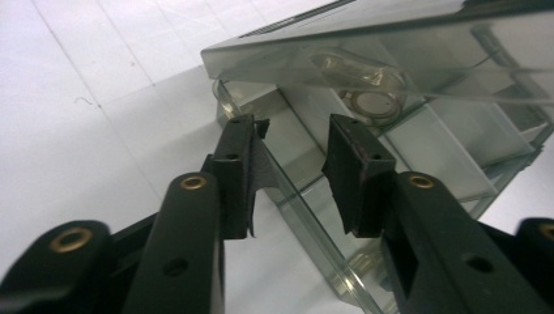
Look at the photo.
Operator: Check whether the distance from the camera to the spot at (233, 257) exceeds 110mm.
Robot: Yes
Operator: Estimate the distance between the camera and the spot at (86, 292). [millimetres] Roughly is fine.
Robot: 52mm
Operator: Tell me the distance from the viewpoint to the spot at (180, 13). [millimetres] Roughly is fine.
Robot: 184mm
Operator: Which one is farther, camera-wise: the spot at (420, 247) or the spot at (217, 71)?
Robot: The spot at (217, 71)
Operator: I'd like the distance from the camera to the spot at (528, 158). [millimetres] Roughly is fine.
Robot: 168mm
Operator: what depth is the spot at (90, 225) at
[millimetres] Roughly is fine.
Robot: 62mm
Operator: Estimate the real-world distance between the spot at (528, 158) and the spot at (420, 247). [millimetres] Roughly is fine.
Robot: 161mm
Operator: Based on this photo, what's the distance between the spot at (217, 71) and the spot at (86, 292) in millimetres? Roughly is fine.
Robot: 113mm
